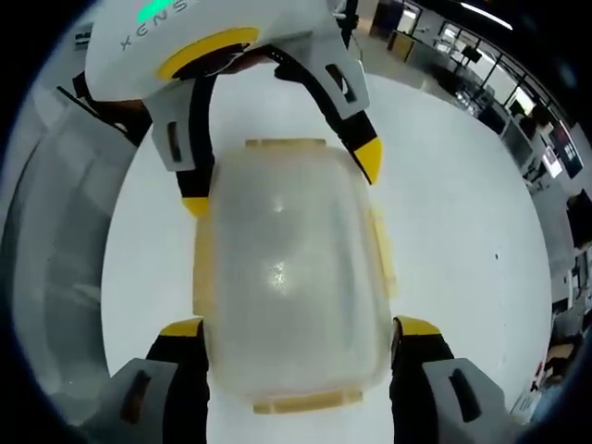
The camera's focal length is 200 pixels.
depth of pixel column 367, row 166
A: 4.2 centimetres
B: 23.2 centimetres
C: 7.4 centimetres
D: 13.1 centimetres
D

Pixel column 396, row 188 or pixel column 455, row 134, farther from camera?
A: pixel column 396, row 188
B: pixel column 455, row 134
B

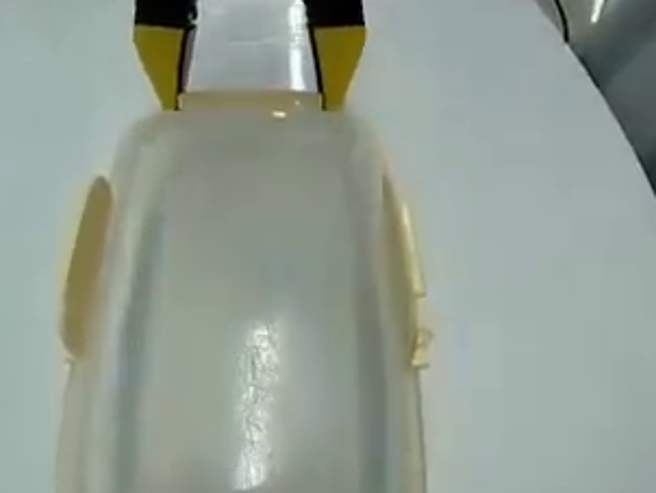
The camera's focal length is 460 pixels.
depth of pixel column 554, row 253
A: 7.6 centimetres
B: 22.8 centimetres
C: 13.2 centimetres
B

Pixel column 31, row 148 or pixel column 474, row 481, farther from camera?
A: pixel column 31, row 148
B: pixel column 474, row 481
A

